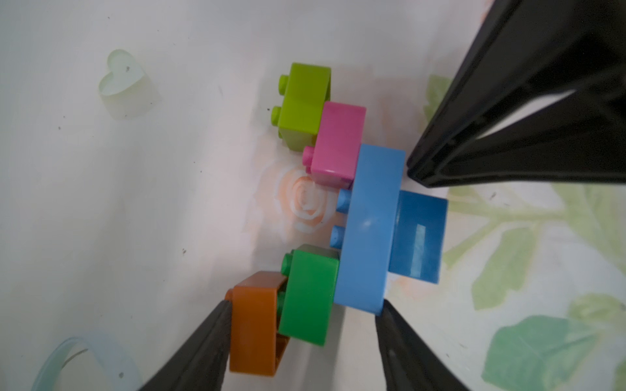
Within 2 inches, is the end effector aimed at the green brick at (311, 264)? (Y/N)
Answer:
Y
